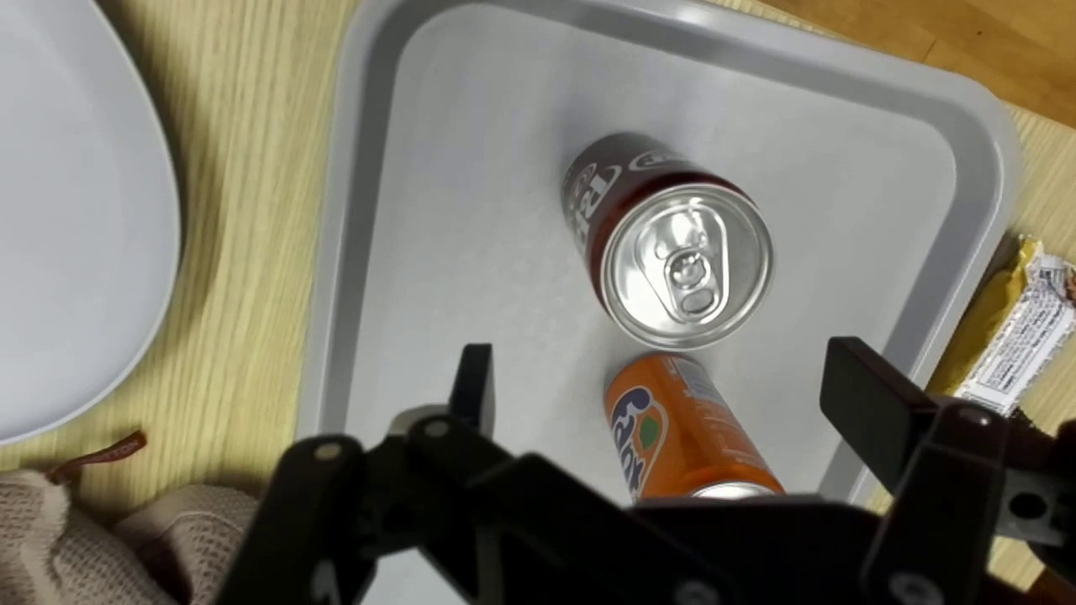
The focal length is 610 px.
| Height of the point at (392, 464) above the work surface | 186 millimeters. |
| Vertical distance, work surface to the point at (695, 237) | 106 millimeters. |
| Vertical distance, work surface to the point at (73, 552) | 36 millimeters. |
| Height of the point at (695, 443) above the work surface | 83 millimeters. |
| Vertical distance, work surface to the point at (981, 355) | 24 millimeters. |
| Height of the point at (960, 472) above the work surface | 210 millimeters. |
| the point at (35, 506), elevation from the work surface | 23 millimeters. |
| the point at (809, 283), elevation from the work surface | 0 millimeters. |
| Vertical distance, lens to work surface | 280 millimeters. |
